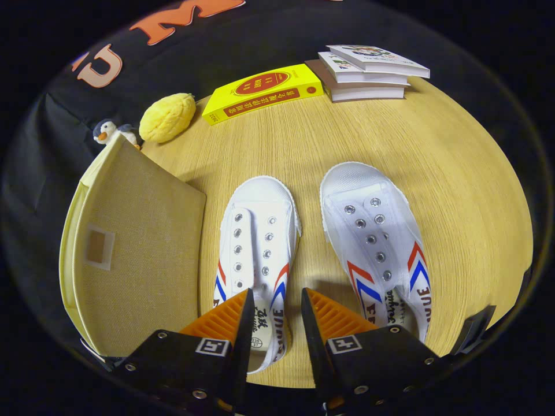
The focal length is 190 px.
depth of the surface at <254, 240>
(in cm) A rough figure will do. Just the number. 19
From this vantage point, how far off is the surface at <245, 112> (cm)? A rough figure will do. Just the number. 36
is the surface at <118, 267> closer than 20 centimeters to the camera Yes.
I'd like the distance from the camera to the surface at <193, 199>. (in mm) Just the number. 253
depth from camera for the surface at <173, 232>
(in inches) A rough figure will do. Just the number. 8
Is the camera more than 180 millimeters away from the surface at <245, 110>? Yes.
